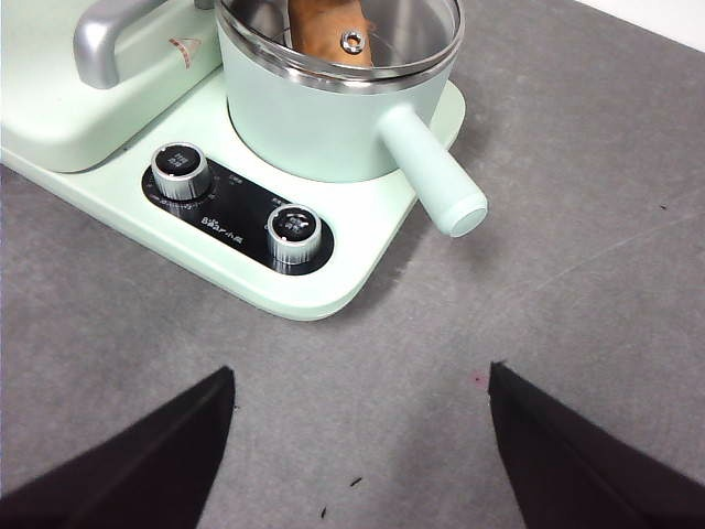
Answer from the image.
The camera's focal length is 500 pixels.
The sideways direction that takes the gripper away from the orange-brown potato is right.
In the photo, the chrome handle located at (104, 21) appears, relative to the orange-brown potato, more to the left.
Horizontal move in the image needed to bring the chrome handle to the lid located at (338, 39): right.
